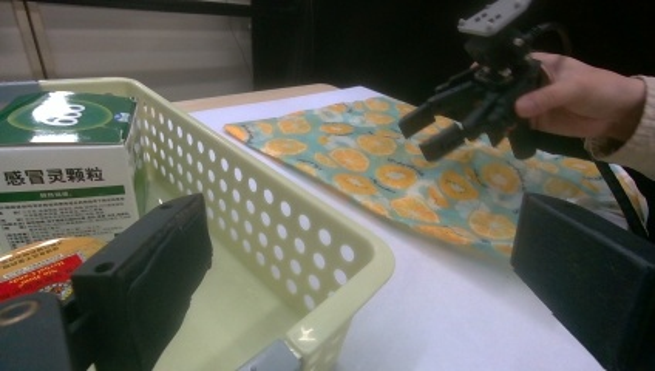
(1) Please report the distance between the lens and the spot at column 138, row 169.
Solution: around 24.3 cm
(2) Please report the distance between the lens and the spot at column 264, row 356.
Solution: around 9.6 cm
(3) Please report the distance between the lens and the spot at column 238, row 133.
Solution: around 41.0 cm
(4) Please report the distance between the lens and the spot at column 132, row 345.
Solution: around 6.1 cm
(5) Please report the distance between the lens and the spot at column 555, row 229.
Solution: around 7.8 cm
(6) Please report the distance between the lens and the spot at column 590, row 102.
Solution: around 29.7 cm
